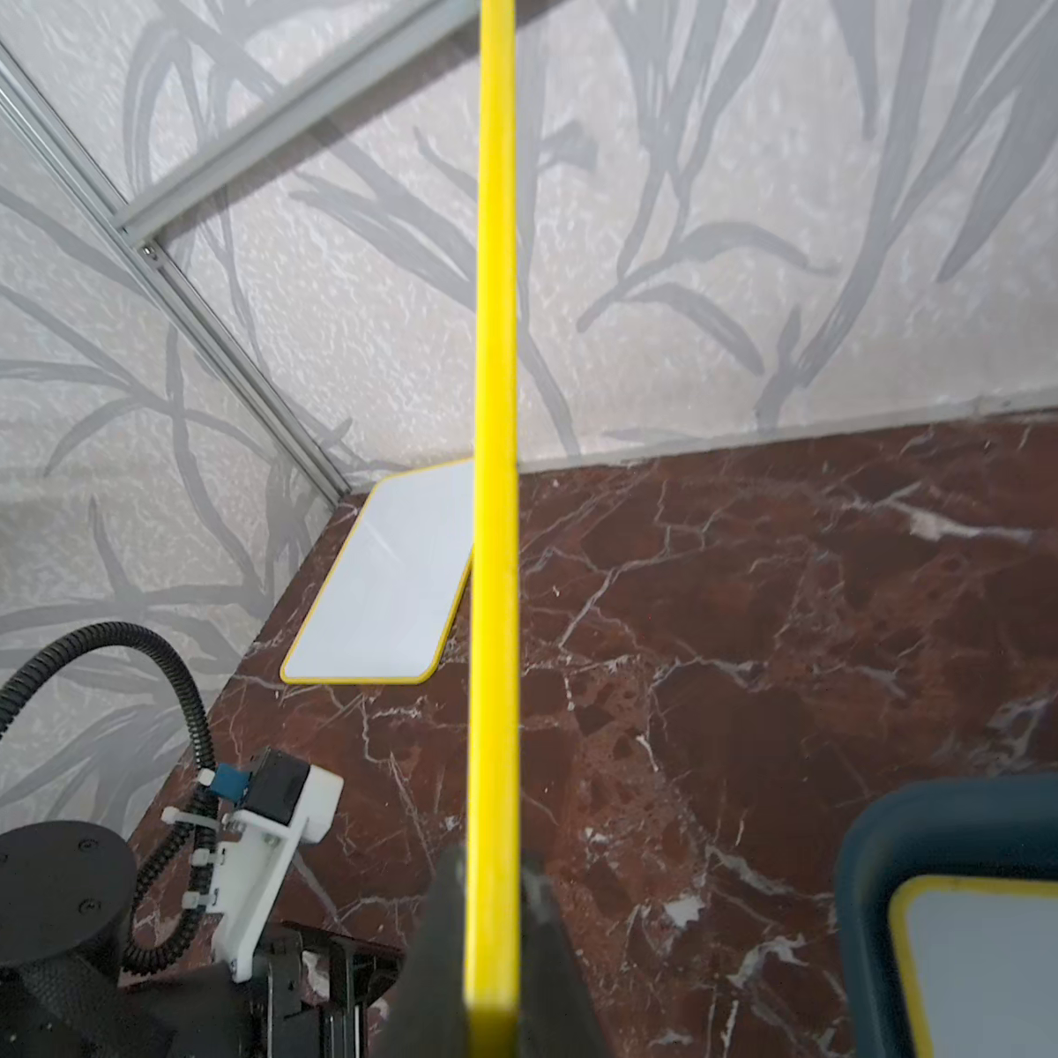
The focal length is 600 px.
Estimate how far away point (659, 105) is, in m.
0.423
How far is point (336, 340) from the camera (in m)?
0.704
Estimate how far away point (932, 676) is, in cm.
35.4
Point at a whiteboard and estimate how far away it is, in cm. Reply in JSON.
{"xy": [376, 626], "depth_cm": 62.7}
